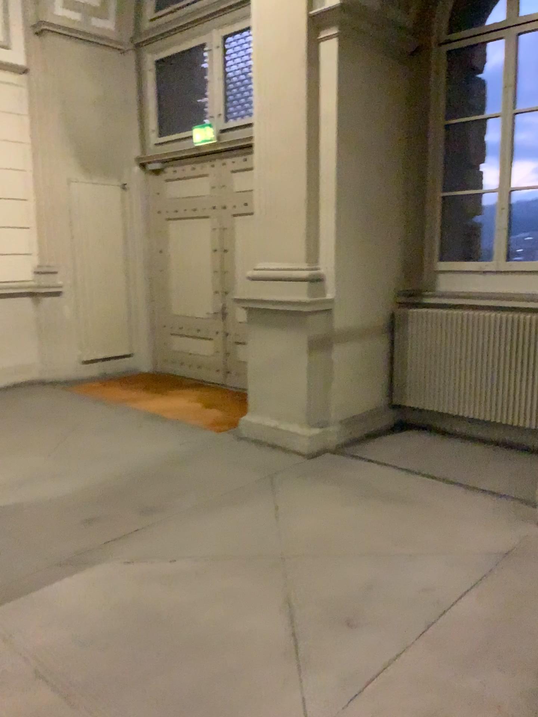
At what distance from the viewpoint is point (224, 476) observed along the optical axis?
14.8 feet

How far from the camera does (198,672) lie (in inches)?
94.7

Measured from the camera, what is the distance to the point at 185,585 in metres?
3.03

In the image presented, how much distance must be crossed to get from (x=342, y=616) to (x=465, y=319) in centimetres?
297

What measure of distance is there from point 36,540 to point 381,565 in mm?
1990

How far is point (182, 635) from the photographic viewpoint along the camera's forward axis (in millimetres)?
2631

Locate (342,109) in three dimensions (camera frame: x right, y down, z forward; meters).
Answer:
(0.59, -1.93, 4.77)

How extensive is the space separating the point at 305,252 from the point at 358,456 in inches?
69.0

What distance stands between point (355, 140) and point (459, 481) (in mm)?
2862

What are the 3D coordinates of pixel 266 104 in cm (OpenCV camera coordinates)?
(-1, -204, 492)

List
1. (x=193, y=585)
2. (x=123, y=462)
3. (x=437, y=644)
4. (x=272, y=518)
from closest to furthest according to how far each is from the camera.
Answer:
(x=437, y=644), (x=193, y=585), (x=272, y=518), (x=123, y=462)

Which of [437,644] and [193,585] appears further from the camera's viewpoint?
[193,585]

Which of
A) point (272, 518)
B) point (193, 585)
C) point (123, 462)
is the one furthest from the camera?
point (123, 462)

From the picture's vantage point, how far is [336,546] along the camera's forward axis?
135 inches

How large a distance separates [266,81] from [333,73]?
0.57 meters

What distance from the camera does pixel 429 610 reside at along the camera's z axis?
2811mm

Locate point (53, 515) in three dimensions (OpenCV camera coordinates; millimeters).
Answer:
(-1377, 1058, 3832)

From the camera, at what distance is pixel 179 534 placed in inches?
141

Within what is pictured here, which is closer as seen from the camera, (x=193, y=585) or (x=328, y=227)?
(x=193, y=585)

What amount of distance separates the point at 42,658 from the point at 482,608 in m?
1.99

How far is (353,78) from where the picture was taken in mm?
4840

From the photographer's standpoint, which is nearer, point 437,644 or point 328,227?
point 437,644

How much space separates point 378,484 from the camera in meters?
4.35
